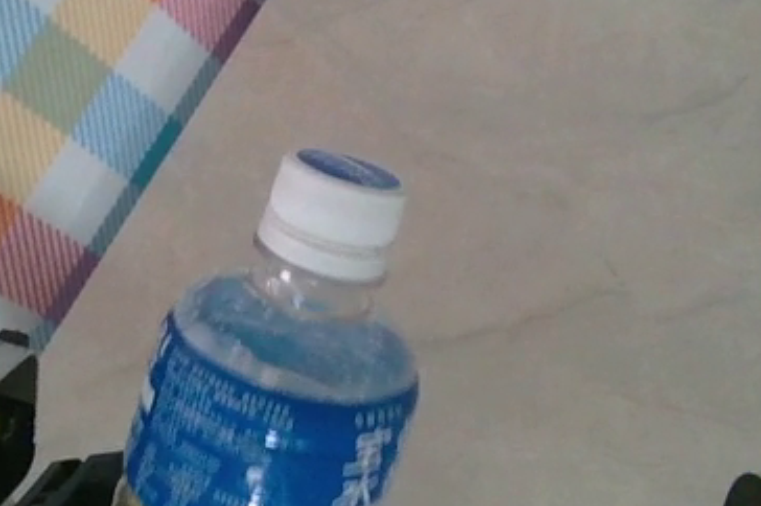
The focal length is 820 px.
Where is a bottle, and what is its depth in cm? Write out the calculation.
Location: (266, 442)
Edges: (146, 380), (399, 455)
Apparent size = √((399 − 146)² + (455 − 380)²) = 264 px
Physical size ≈ 6.0 cm
Depth = focal length × physical size / apparent size = 820 × 6.0 / 264 = 18.6 cm
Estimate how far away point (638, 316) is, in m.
0.441
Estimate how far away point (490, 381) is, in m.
0.479
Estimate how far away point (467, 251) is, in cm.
53.9
